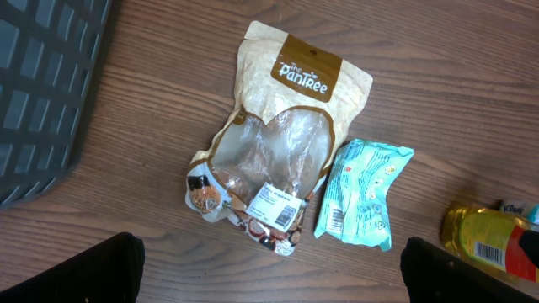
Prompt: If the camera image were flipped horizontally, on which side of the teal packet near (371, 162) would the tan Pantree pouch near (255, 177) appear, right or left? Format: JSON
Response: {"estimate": "right"}

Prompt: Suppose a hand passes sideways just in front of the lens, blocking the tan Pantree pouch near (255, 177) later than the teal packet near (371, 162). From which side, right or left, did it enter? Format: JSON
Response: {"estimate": "right"}

